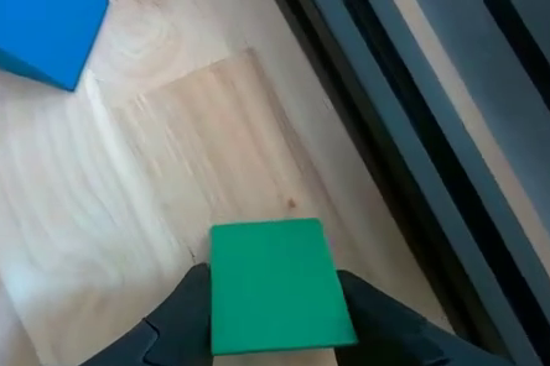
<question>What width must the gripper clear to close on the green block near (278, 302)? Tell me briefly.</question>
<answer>roughly 3.0 cm</answer>
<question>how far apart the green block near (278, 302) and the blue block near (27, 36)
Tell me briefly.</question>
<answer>~9.1 cm</answer>
